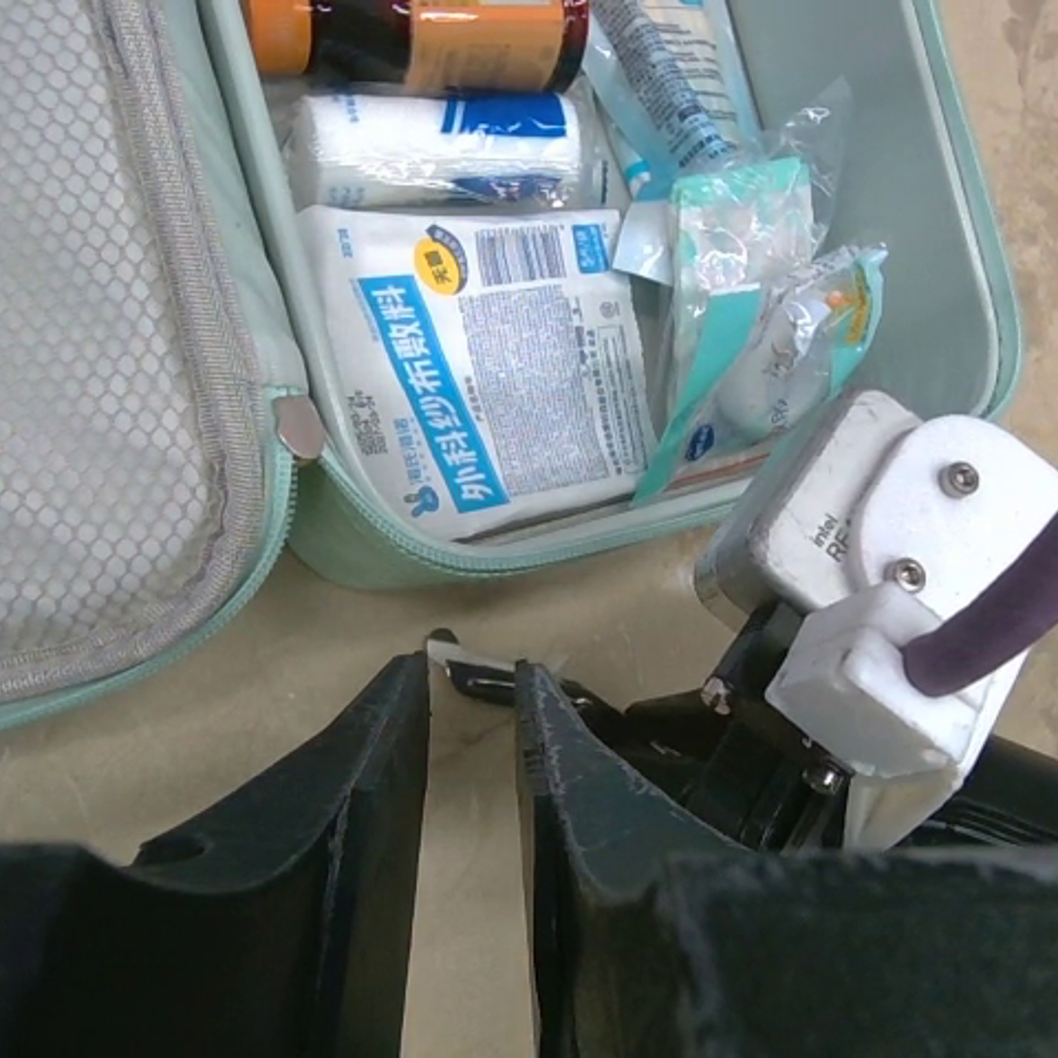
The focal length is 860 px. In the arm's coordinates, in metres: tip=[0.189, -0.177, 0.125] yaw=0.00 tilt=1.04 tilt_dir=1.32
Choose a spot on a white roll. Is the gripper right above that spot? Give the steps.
White roll: pixel (366, 153)
Where the gripper would land: (326, 670)
Gap right in the picture ≈ -0.003 m
Gap up in the picture ≈ 0.140 m
Picture right, in the arm's axes = (cos(yaw), sin(yaw)) = (cos(0.00), sin(0.00)) = (1.000, 0.000)
Picture up, in the arm's axes = (-sin(yaw), cos(yaw)) = (0.000, 1.000)
Move = gap right · picture right + gap up · picture up = -0.003 · (1.000, 0.000) + 0.140 · (0.000, 1.000) = (-0.003, 0.140) m
Goal = tip + move = (0.189, -0.177) + (-0.003, 0.140) = (0.186, -0.037) m
Distance to move = √((-0.003)² + 0.140²) = 0.140 m
Lined up (within 0.02 m)? 0.140 ≥ 0.02, so no
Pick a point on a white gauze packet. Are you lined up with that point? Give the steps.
White gauze packet: pixel (486, 331)
Where the gripper would land: (326, 670)
Gap right in the picture ≈ 0.037 m
Gap up in the picture ≈ 0.099 m
Picture right, in the arm's axes = (cos(yaw), sin(yaw)) = (cos(0.00), sin(0.00)) = (1.000, 0.000)
Picture up, in the arm's axes = (-sin(yaw), cos(yaw)) = (0.000, 1.000)
Move = gap right · picture right + gap up · picture up = 0.037 · (1.000, 0.000) + 0.099 · (0.000, 1.000) = (0.037, 0.099) m
Goal = tip + move = (0.189, -0.177) + (0.037, 0.099) = (0.226, -0.078) m
Distance to move = √(0.037² + 0.099²) = 0.106 m
Lined up (within 0.02 m)? 0.106 ≥ 0.02, so no
